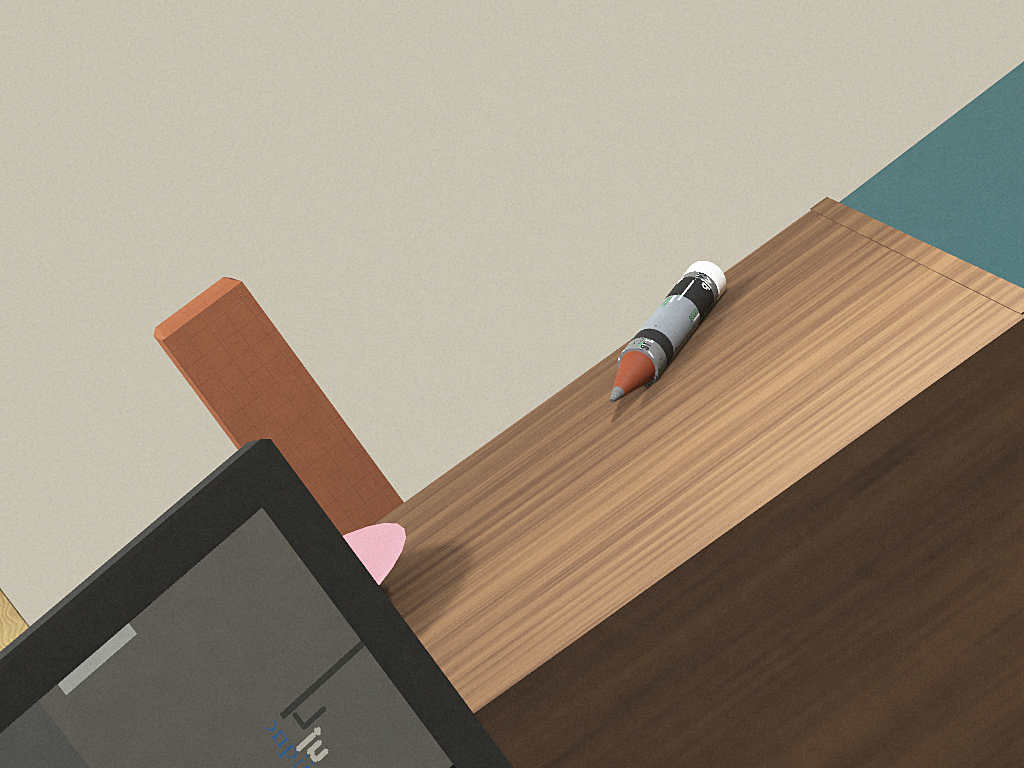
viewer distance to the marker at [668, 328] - 42 inches.
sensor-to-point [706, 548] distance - 34 inches.
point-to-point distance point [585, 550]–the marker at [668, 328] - 6 inches.
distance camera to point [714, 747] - 34 inches.
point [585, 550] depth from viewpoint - 37 inches.
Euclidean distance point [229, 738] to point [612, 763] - 13 inches.
